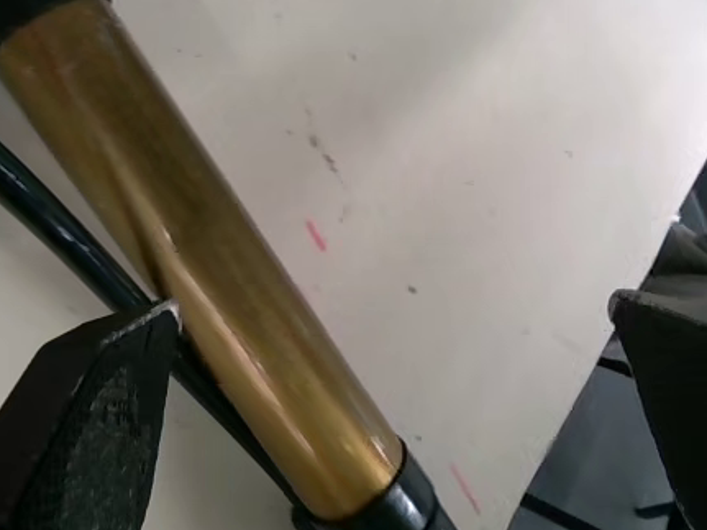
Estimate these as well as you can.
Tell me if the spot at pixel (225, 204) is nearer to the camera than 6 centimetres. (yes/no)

no

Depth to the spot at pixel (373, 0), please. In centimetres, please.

Estimated at 24 centimetres.

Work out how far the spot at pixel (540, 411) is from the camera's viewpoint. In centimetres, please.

I'd estimate 27 centimetres.

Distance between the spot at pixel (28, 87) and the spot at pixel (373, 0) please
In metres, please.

About 0.15 metres apart.

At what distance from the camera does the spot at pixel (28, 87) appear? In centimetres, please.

It's 13 centimetres away.

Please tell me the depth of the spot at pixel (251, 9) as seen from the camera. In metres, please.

Its depth is about 0.20 metres.

